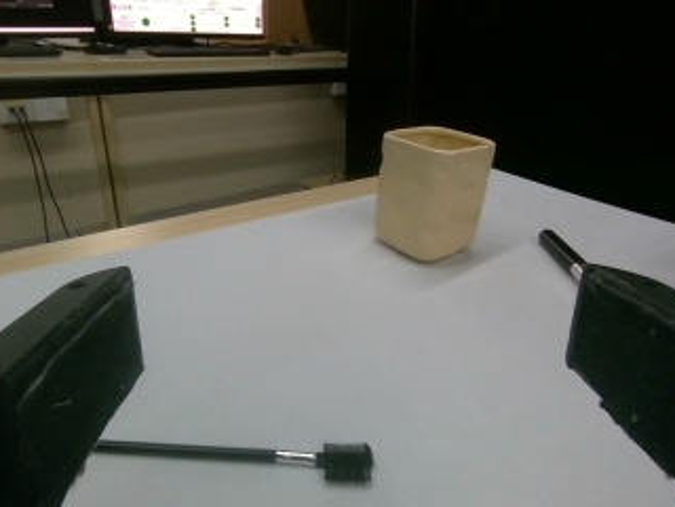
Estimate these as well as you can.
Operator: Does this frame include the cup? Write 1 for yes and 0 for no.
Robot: 1
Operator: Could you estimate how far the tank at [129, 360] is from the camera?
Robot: Tank not visible.
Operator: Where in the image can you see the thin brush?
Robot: [235, 453]
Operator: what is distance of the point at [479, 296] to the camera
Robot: 15.5in.
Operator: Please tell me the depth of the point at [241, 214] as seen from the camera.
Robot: 22.2in.
